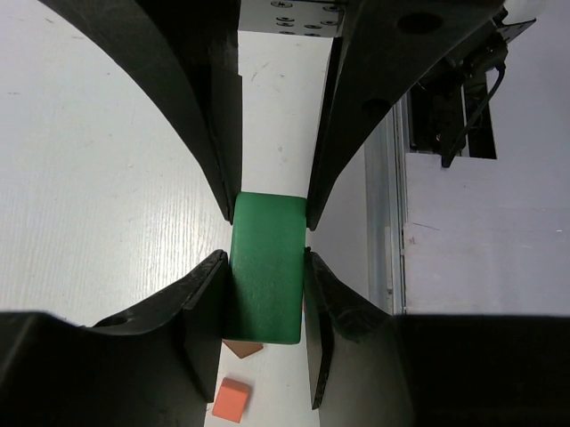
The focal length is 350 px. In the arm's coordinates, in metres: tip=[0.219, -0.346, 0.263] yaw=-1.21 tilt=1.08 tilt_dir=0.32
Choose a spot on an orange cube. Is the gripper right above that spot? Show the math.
Orange cube: at (232, 399)
Going straight down, the gripper lands at: (265, 256)
Offset right in the picture ~ -0.026 m
Offset up in the picture ~ -0.127 m
Picture right, in the arm's axes = (cos(yaw), sin(yaw)) = (cos(-1.21), sin(-1.21)) = (0.353, -0.936)
Picture up, in the arm's axes = (-sin(yaw), cos(yaw)) = (0.936, 0.353)
Move = offset right * picture right + offset up * picture up = -0.026 * (0.353, -0.936) + (-0.127) * (0.936, 0.353) = (-0.128, -0.020) m
Target = tip + move = (0.219, -0.346) + (-0.128, -0.020) = (0.091, -0.366) m
Length of the move = sqrt((-0.128)**2 + (-0.020)**2) = 0.130 m
Lined up (within 0.02 m)? 0.130 >= 0.02, so no
